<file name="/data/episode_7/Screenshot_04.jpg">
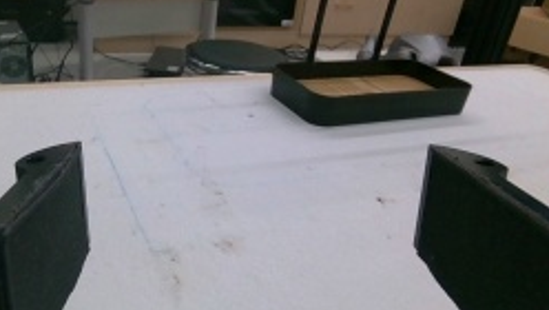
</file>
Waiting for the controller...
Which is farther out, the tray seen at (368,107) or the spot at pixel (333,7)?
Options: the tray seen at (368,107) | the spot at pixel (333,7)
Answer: the spot at pixel (333,7)
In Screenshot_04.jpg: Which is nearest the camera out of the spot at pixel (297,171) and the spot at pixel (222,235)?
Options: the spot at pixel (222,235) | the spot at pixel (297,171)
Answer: the spot at pixel (222,235)
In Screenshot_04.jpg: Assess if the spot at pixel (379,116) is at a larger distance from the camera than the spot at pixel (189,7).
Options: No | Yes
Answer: No
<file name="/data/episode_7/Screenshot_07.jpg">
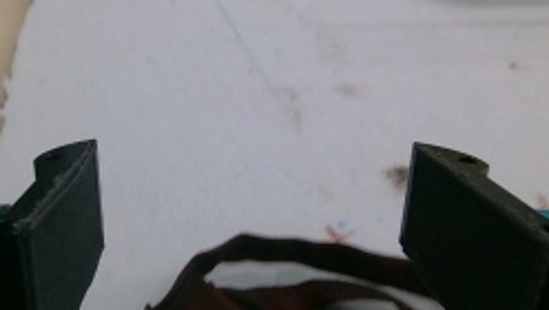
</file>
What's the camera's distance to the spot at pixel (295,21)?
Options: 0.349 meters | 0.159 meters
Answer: 0.349 meters
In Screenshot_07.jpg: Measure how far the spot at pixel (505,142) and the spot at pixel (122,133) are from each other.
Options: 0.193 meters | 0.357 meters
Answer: 0.193 meters
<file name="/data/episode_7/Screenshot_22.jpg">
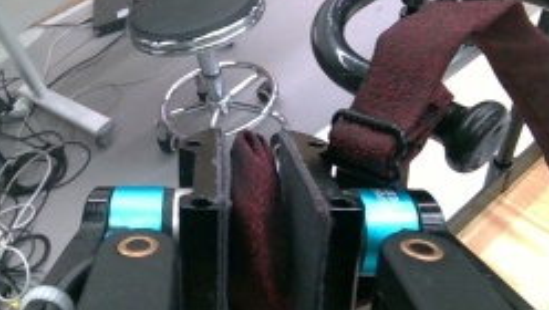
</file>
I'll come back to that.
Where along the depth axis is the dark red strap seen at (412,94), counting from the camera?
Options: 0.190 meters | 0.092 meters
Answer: 0.092 meters
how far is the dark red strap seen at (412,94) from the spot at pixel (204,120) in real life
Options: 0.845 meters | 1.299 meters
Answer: 1.299 meters
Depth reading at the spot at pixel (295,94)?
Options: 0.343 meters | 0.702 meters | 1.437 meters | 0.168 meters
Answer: 1.437 meters
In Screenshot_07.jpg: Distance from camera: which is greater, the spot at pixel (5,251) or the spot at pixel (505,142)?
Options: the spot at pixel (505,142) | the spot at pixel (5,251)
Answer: the spot at pixel (505,142)
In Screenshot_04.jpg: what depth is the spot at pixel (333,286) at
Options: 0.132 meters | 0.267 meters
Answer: 0.267 meters
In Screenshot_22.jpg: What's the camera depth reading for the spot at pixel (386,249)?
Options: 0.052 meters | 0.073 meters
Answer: 0.073 meters
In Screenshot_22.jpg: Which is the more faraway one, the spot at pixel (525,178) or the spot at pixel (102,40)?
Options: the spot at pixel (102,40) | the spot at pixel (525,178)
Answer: the spot at pixel (102,40)
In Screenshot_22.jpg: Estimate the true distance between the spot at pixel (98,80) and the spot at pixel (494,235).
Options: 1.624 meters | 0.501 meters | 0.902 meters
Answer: 1.624 meters
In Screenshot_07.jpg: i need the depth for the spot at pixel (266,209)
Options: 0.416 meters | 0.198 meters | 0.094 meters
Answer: 0.198 meters
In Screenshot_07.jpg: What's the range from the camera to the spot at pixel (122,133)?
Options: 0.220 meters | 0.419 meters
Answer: 0.220 meters
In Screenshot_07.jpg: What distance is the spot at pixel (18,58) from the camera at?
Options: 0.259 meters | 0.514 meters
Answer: 0.259 meters
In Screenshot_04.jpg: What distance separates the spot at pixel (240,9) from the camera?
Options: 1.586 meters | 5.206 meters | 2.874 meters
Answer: 2.874 meters
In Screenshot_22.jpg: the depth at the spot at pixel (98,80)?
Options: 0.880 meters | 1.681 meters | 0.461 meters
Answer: 1.681 meters
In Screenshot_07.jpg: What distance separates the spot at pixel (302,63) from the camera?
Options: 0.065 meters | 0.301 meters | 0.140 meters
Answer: 0.301 meters
